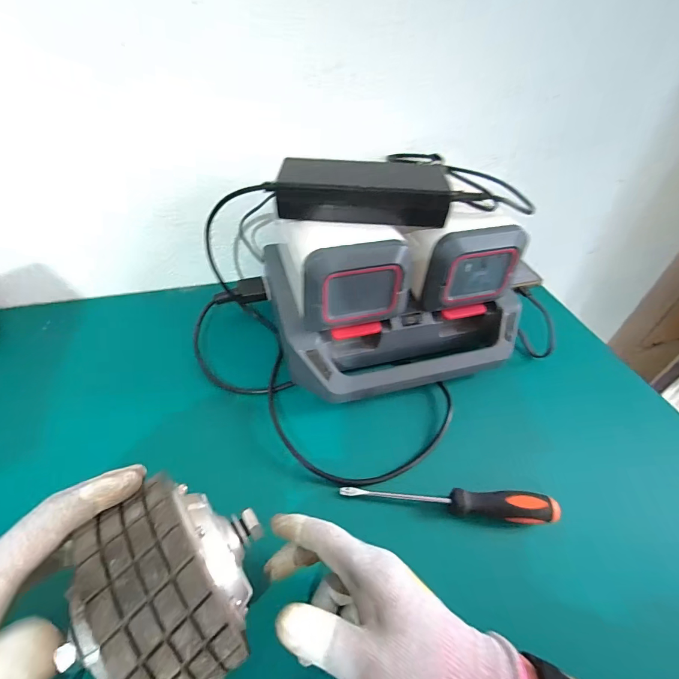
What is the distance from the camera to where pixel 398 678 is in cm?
19.4

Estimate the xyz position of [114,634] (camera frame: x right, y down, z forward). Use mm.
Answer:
(-107, 140, 174)

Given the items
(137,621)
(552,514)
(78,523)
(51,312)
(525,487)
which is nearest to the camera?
(137,621)

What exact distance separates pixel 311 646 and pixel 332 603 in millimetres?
62

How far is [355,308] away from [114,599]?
283mm

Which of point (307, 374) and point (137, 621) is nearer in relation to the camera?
point (137, 621)

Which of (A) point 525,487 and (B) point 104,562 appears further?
(A) point 525,487

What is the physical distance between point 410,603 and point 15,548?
0.215 metres

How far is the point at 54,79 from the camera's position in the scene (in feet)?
1.989

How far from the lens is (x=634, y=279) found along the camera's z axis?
35.67 inches

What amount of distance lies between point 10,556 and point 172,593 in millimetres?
83

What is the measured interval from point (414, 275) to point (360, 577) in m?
0.289

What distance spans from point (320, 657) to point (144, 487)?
0.141m

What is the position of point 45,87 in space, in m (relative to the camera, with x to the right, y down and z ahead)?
(-0.485, -0.417, 0.601)

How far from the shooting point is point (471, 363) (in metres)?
0.436

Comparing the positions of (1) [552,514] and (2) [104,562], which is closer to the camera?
(2) [104,562]

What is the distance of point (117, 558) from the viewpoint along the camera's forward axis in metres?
0.189

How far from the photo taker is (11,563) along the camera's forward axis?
0.599 ft

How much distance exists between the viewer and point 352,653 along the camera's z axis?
0.657ft

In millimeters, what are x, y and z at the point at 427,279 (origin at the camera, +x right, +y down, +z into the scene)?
(95, -66, 393)

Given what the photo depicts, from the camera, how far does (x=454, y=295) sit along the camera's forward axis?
39.7cm

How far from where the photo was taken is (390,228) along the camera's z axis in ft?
1.213

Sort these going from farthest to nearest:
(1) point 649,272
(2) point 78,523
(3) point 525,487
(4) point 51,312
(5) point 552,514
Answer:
(1) point 649,272 → (3) point 525,487 → (4) point 51,312 → (5) point 552,514 → (2) point 78,523
